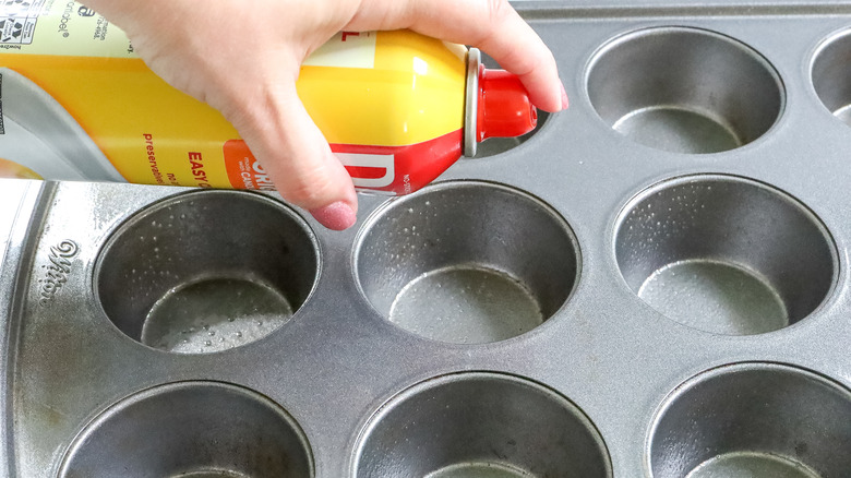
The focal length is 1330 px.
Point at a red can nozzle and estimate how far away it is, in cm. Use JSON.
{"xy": [503, 106], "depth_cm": 34.4}
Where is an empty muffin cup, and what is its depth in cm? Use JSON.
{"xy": [466, 262], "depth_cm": 44.1}
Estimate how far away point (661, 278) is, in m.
0.440
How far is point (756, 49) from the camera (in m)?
0.452
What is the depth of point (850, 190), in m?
0.406
